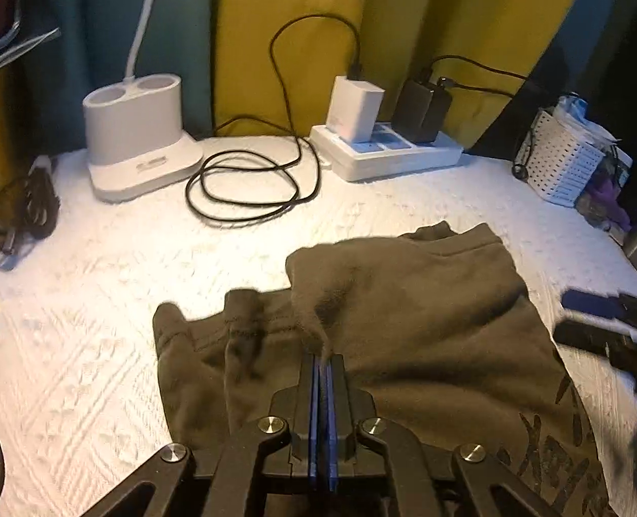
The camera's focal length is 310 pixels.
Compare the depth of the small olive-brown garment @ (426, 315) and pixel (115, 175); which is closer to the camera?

the small olive-brown garment @ (426, 315)

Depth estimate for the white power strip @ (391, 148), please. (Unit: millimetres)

roughly 293 millimetres

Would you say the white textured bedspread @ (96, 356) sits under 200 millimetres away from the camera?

yes

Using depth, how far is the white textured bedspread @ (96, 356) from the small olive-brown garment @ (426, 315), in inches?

roughly 6.7 inches

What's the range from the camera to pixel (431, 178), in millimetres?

roughly 323 millimetres

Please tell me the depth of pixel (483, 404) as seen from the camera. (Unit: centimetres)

roughly 12.1 centimetres

